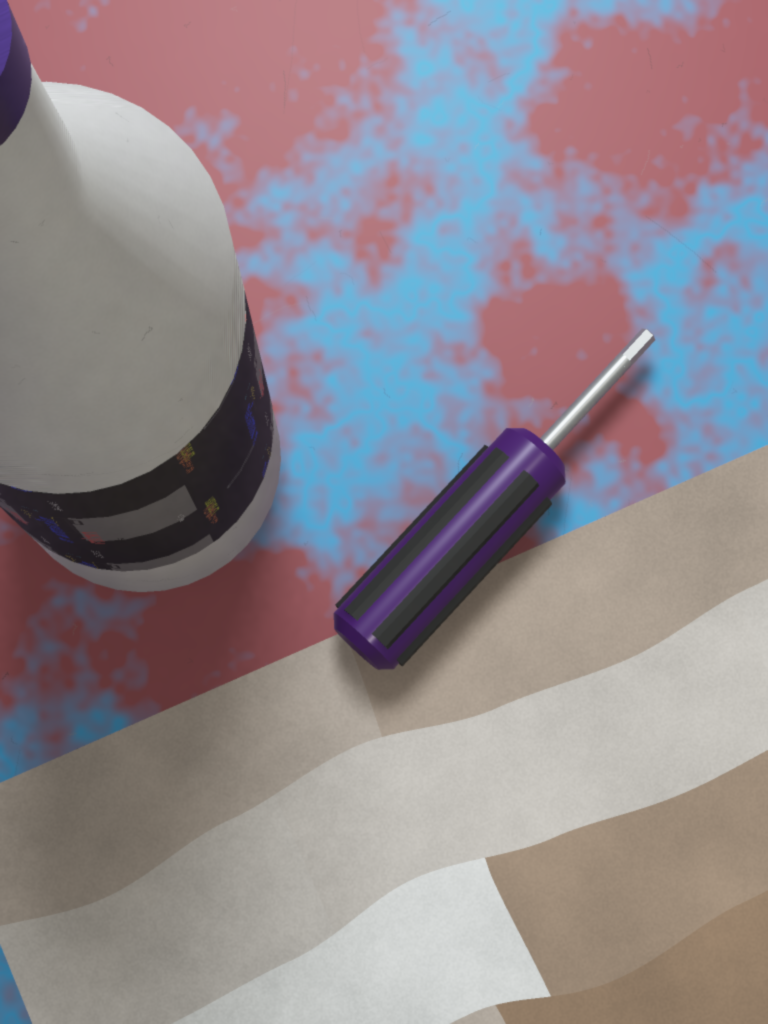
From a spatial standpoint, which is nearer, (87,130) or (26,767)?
(87,130)

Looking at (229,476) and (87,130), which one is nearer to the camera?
(87,130)

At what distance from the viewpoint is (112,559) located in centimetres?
52.9

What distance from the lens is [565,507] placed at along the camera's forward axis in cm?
59.3

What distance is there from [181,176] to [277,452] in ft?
0.603

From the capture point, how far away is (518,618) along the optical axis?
58.7 centimetres

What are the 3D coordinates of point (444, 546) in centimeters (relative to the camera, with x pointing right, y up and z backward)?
(1.6, -0.9, -56.7)

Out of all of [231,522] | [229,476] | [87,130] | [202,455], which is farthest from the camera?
[231,522]

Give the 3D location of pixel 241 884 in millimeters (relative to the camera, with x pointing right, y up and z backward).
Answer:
(-39, -101, -575)

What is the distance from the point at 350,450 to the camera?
596 millimetres

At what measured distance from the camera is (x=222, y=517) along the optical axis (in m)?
0.533

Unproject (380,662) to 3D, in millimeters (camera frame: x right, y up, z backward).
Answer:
(-1, -40, -567)

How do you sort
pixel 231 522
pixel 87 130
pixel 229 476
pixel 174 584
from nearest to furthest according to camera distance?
pixel 87 130 < pixel 229 476 < pixel 231 522 < pixel 174 584

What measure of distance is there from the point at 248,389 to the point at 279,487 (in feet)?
0.400

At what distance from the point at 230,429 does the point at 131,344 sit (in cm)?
8.3

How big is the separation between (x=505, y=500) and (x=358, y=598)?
4.7cm

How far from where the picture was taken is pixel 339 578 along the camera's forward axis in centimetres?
58.9

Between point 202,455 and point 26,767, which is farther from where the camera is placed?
point 26,767

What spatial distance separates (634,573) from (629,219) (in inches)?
4.03

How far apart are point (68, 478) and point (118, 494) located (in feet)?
0.084

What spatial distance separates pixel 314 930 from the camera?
57.3cm

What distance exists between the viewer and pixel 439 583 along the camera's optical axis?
56.6cm

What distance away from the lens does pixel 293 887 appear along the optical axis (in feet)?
1.885
